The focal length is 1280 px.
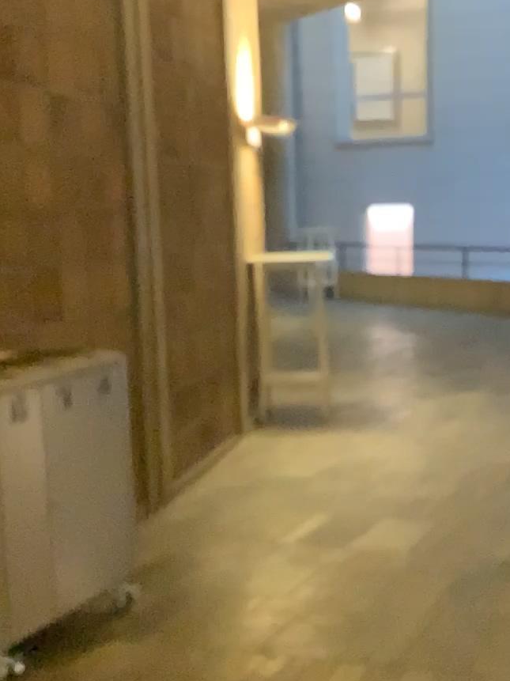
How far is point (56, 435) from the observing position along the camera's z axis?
465 centimetres

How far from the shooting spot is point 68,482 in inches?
186

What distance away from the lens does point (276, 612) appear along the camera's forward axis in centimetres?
474

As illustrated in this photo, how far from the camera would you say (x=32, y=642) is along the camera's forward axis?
458 centimetres
